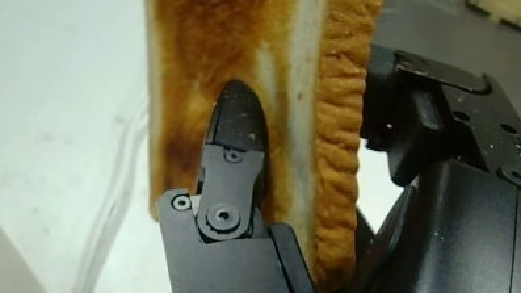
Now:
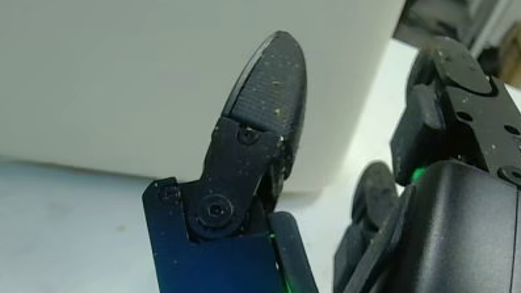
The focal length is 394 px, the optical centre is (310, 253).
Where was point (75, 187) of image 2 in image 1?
out of view
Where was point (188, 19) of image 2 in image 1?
out of view
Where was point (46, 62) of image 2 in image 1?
out of view
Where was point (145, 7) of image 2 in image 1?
out of view
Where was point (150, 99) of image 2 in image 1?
out of view
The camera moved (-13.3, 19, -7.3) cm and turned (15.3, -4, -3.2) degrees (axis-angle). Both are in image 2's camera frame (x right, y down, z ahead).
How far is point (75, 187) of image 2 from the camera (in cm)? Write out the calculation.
In image 1: out of view, so can't triangulate
Estimated depth ≈ 23.3 cm
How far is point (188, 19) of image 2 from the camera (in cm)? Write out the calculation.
In image 1: out of view, so can't triangulate
Estimated depth ≈ 17.6 cm
